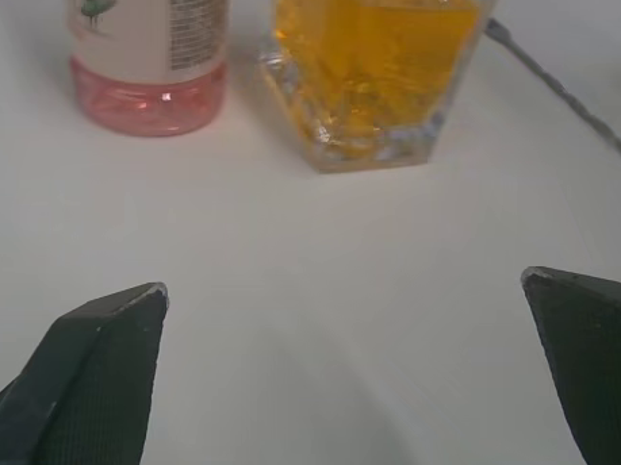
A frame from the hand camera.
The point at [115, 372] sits 75 mm from the camera.
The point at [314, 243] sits 195 mm from the camera.
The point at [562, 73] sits 330 mm from the camera.
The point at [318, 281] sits 183 mm from the camera.
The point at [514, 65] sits 327 mm from the camera.
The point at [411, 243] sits 202 mm from the camera.
